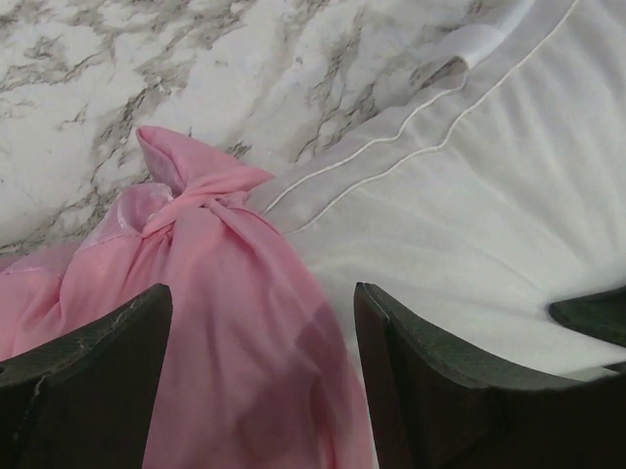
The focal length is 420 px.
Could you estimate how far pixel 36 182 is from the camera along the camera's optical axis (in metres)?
0.341

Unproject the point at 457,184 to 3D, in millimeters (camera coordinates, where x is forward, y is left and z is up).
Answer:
(204, -67, 24)

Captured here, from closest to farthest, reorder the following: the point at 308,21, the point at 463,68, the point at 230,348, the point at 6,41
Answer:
the point at 230,348 < the point at 463,68 < the point at 6,41 < the point at 308,21

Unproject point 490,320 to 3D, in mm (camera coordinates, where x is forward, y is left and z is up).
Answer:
(163, -67, -33)

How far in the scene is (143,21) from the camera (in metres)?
0.379

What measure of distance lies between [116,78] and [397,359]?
0.373 m

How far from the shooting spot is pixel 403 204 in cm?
19.6

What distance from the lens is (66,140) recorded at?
35.1 centimetres

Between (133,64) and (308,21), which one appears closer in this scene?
(133,64)

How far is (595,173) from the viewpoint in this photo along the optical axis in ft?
0.656

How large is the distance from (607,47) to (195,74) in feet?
1.030

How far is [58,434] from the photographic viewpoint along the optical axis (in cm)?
6.8

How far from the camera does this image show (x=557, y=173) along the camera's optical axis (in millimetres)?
202

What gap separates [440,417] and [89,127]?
0.379 m

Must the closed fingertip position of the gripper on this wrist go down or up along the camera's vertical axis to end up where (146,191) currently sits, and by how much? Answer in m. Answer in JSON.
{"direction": "up", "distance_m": 0.043}

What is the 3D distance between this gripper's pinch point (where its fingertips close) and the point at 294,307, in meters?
0.017

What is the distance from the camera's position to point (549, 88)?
220mm

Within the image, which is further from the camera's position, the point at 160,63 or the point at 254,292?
the point at 160,63

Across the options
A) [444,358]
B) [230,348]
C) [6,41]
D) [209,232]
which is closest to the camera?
[444,358]

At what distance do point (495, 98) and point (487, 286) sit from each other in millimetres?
105

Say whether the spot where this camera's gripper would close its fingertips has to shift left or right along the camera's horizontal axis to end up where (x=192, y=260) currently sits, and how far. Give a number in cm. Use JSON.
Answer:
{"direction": "left", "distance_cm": 3.3}

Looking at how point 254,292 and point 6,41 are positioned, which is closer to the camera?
point 254,292

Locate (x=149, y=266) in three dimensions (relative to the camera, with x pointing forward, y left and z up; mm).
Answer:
(180, 72, -14)

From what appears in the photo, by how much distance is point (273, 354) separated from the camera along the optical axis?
15.5cm

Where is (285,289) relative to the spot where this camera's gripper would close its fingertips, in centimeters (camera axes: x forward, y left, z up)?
(1.4, -0.6, -0.1)

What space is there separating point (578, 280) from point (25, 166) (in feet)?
1.293

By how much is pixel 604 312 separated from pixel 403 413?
4.78 inches
